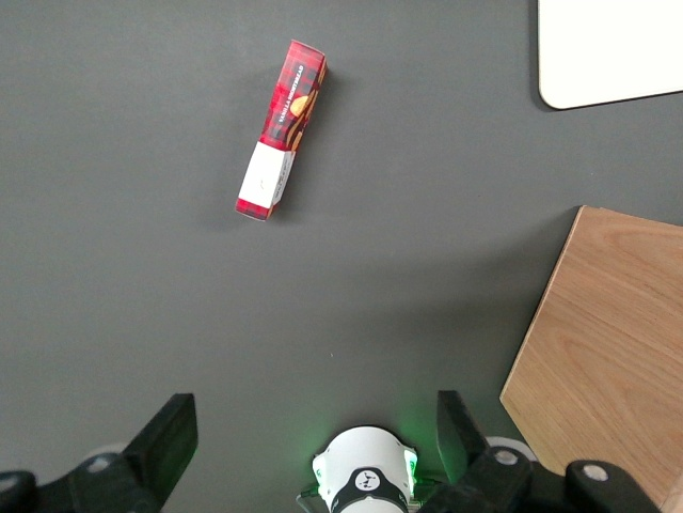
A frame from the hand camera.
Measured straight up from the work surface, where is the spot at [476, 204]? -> around 0.0 in
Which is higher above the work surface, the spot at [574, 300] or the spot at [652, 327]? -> the spot at [652, 327]
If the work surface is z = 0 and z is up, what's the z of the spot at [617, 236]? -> around 4.2 in
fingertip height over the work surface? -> around 18.5 in
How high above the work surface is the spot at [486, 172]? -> around 0.0 in
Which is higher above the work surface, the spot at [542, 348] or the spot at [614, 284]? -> the spot at [614, 284]
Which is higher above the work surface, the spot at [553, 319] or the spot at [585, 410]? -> the spot at [585, 410]
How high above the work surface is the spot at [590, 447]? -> around 8.5 in
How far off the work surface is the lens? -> around 24.1 in
